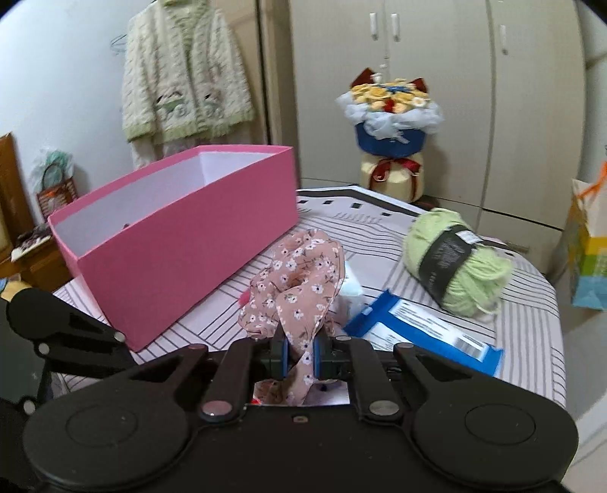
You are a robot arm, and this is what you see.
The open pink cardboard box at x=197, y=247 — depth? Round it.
~26 centimetres
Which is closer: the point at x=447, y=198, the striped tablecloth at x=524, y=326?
The striped tablecloth at x=524, y=326
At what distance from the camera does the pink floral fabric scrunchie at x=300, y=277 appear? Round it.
~14 centimetres
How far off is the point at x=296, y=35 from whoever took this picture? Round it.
~80 centimetres
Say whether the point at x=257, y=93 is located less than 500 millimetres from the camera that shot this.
Nope
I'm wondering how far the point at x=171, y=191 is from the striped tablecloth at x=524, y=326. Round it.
~53 centimetres
